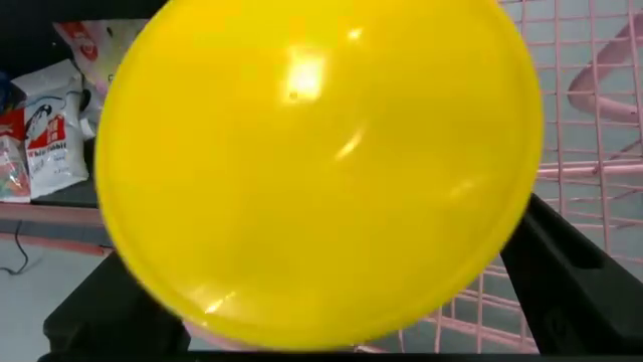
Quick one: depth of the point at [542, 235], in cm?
Roughly 8.4 centimetres
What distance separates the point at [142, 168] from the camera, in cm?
Roughly 5.7 centimetres
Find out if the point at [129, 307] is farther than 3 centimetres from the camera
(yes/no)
Yes
